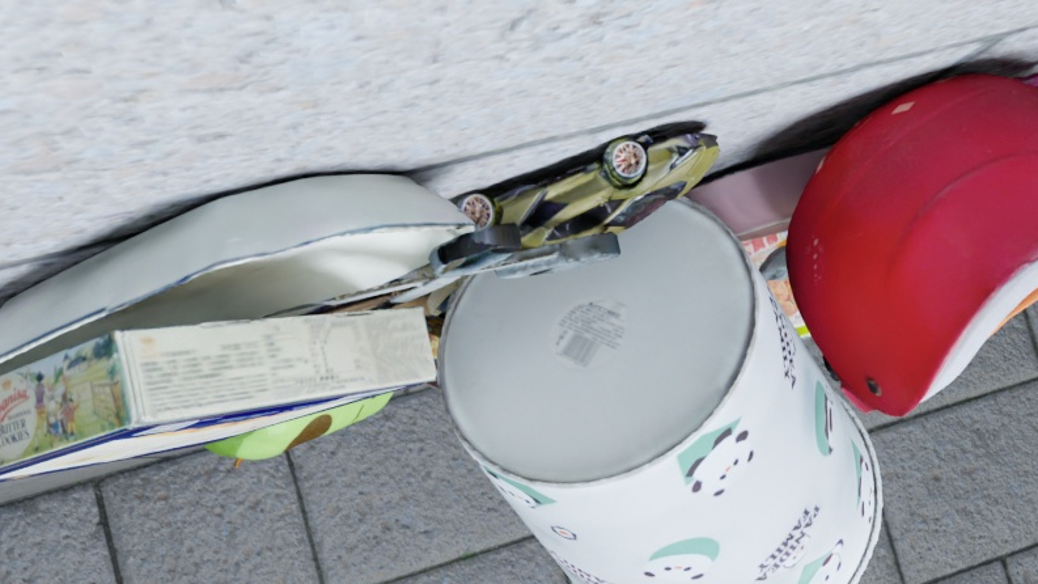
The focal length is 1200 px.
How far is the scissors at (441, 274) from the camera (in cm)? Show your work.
Opposite edges: (269, 315), (616, 234)
True size across the view ≈ 17.3 cm
Size in pixels = √((616 - 269)² + (315 - 234)²) = 356 px
Distance from the camera = focal length · true size / size in pixels = 1200 · 17.3 / 356 = 58.3 cm
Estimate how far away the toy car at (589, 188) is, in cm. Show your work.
Opposite edges: (479, 228), (717, 142)
True size across the view ≈ 13.1 cm
Size in pixels = √((717 - 479)² + (228 - 142)²) = 253 px
Distance from the camera = focal length · true size / size in pixels = 1200 · 13.1 / 253 = 62.1 cm
